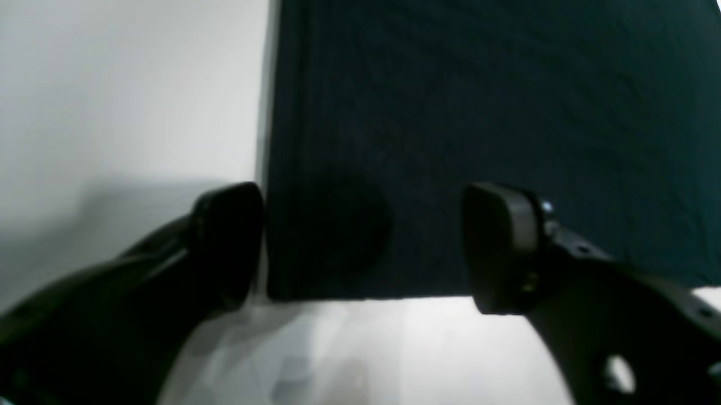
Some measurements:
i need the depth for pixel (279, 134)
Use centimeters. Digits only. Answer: 13.7
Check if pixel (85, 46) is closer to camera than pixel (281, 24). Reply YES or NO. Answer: YES
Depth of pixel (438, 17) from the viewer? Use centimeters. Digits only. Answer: 17.2
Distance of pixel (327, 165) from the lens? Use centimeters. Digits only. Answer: 12.9
